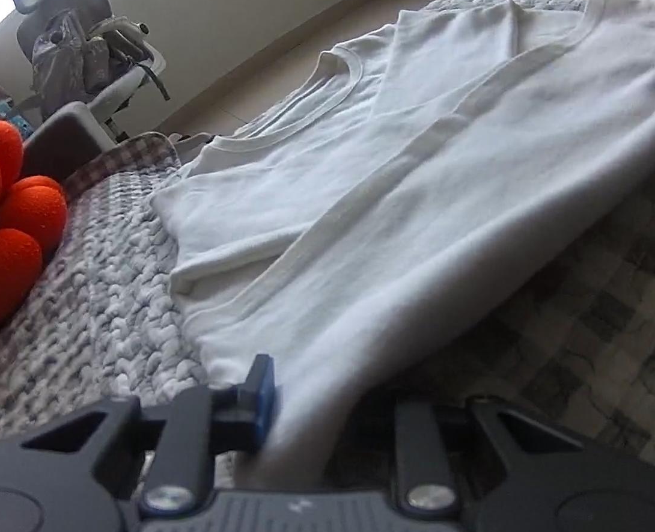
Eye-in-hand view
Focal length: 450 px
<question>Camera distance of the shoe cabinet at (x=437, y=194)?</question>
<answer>This photo doesn't show any shoe cabinet.</answer>
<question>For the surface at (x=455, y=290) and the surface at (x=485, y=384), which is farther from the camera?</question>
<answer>the surface at (x=485, y=384)</answer>
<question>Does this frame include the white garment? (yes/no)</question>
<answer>yes</answer>
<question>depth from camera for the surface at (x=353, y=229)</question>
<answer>about 20.1 centimeters</answer>
